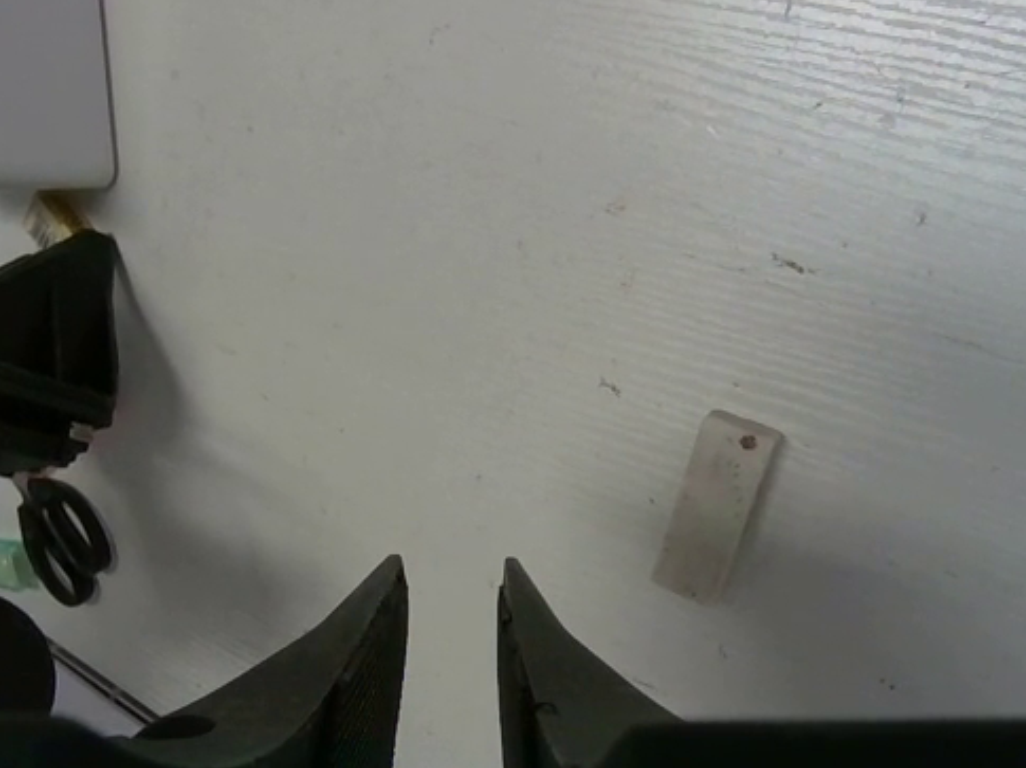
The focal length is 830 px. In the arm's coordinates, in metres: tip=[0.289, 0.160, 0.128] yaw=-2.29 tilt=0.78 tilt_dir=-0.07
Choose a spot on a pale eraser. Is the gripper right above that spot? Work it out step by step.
Pale eraser: at (720, 504)
Going straight down, the gripper lands at: (667, 442)
Offset right in the image ~ 0.020 m
Offset up in the image ~ -0.013 m
Image right, in the arm's axes = (cos(yaw), sin(yaw)) = (cos(-2.29), sin(-2.29)) = (-0.659, -0.752)
Image up, in the arm's axes = (-sin(yaw), cos(yaw)) = (0.752, -0.659)
Move = offset right * image right + offset up * image up = 0.020 * (-0.659, -0.752) + (-0.013) * (0.752, -0.659) = (-0.023, -0.006) m
Goal = tip + move = (0.289, 0.160) + (-0.023, -0.006) = (0.266, 0.154) m
Length of the move = sqrt((-0.023)**2 + (-0.006)**2) = 0.024 m
Lined up (within 0.02 m)? 0.024 >= 0.02, so no
